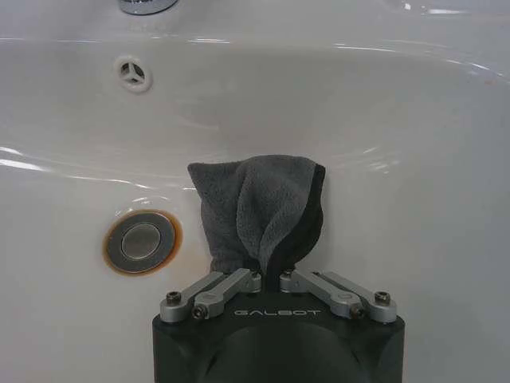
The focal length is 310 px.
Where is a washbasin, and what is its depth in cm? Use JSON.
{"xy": [402, 115], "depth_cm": 20.8}
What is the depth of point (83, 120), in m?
0.259
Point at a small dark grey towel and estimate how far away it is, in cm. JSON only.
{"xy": [259, 211], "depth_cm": 18.4}
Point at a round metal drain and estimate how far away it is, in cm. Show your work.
Location: (140, 243)
Edges: (109, 258), (173, 226)
Size in pixels = √((173 - 109)² + (258 - 226)²) = 72 px
Actual size ≈ 5.8 cm
Depth = focal length × actual size / size in pixels = 310 × 5.8 / 72 = 25.0 cm
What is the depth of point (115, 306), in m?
0.237
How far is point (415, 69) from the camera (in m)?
0.195
